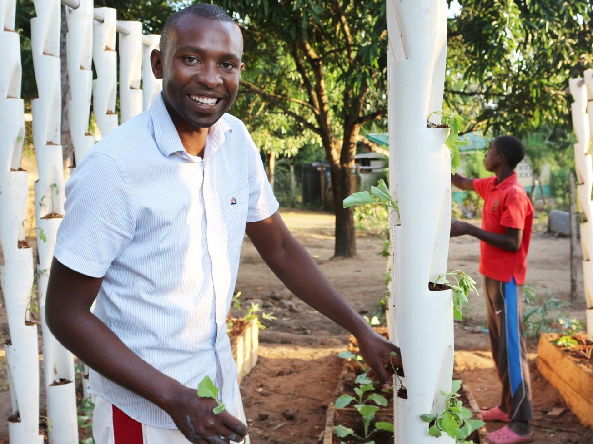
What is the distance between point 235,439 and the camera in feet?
5.01

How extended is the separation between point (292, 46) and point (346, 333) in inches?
180

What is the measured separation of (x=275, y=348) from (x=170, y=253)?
198 inches

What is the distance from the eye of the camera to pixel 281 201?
25019 mm

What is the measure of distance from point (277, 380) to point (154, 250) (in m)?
4.32

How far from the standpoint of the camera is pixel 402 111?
5.17ft

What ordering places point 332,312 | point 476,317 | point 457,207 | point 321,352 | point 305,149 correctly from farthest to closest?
point 305,149 → point 457,207 → point 476,317 → point 321,352 → point 332,312

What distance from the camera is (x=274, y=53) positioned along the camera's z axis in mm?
11365

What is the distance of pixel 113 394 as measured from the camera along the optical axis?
173cm

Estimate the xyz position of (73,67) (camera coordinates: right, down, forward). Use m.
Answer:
(-1.20, -0.83, 3.81)

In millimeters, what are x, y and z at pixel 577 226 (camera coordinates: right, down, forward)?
(6294, 98, 15326)

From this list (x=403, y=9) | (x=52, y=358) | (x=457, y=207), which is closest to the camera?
(x=403, y=9)

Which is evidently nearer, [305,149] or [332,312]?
[332,312]

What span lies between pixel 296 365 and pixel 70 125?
122 inches

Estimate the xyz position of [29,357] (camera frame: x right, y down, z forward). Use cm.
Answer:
(-127, 65, 339)

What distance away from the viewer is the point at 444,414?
5.30ft

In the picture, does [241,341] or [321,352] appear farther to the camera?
[321,352]

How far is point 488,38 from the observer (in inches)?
317

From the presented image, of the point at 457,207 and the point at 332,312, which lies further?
the point at 457,207

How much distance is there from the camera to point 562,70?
8711 millimetres

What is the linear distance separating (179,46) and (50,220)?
7.29ft

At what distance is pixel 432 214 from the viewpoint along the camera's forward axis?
5.18 ft

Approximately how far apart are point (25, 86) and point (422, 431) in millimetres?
9036
